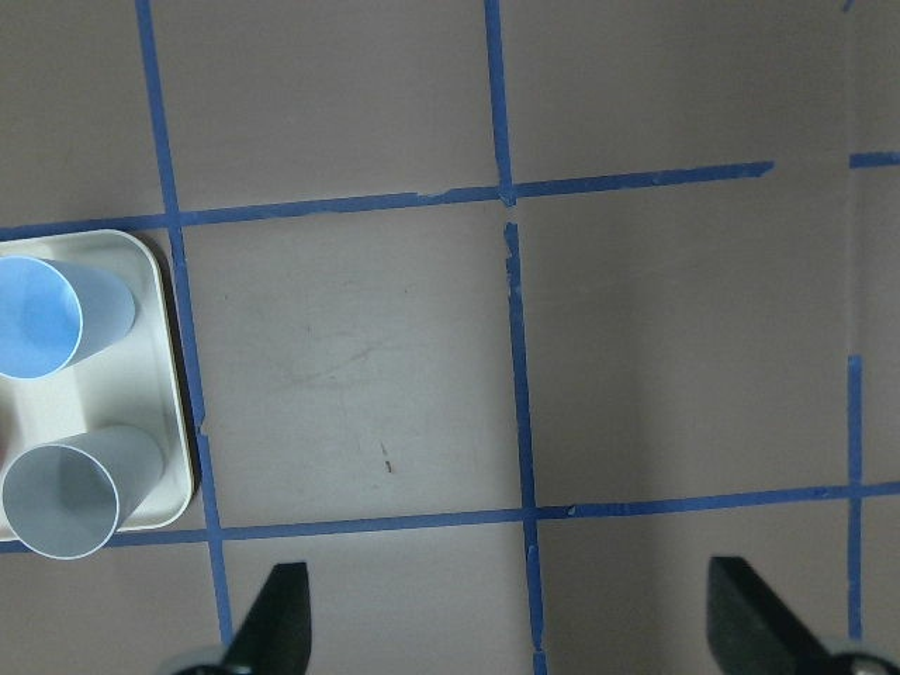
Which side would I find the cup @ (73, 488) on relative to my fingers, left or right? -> left
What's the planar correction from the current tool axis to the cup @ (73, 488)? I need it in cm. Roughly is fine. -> left: 29 centimeters and down: 8 centimeters
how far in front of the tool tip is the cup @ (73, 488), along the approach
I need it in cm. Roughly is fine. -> 29 centimeters
